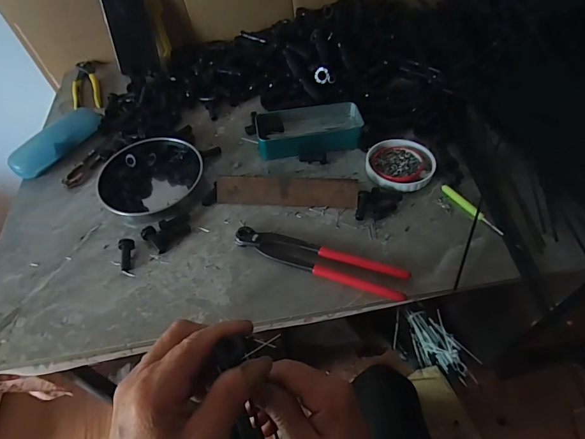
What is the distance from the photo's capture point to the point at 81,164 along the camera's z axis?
0.552 m

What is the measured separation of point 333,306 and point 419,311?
2.934ft

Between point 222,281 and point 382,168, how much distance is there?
0.863ft

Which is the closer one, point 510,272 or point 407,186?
point 510,272

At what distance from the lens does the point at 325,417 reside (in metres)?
0.259

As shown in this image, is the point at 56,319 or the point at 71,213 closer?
the point at 56,319

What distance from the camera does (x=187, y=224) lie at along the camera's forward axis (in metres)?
0.467

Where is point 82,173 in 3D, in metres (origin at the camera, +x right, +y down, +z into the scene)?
(-0.309, -0.068, 0.538)

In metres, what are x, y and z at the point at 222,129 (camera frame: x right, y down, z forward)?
(-0.114, -0.145, 0.604)

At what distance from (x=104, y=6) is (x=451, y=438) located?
1.281 m

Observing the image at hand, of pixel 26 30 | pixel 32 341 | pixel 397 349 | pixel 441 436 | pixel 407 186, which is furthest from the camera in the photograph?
pixel 397 349

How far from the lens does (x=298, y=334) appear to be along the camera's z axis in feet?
3.698

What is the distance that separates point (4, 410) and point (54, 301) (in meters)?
0.964

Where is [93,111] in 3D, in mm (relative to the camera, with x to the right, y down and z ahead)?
(-346, -187, 636)

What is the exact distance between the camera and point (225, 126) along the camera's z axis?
1.995 feet

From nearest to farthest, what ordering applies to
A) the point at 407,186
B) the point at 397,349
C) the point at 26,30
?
the point at 407,186 → the point at 26,30 → the point at 397,349

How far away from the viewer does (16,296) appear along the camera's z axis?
1.362 ft

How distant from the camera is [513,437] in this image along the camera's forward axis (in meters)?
1.020

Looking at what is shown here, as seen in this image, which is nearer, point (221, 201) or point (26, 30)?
point (221, 201)

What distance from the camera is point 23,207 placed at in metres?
0.515

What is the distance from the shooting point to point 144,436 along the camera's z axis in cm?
18.9

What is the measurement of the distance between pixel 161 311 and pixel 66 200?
0.249 m

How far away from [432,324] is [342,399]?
96.5cm
